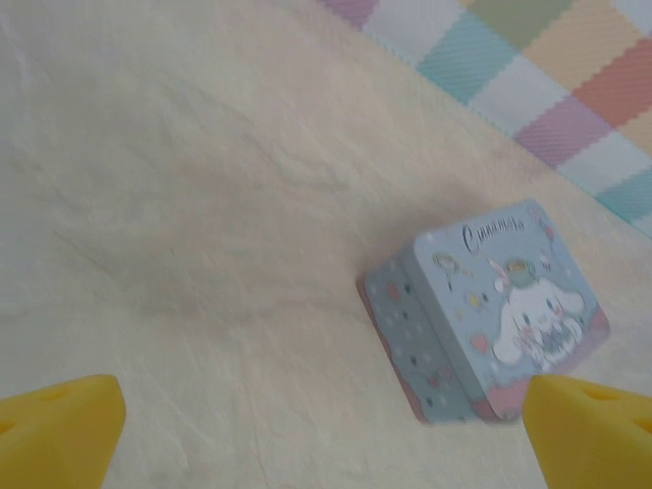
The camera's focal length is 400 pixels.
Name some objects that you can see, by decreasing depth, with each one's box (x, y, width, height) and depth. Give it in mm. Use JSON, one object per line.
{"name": "colorful checkered cloth", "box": [321, 0, 331, 237], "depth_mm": 488}
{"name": "light blue tin box", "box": [359, 200, 250, 222], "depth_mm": 258}

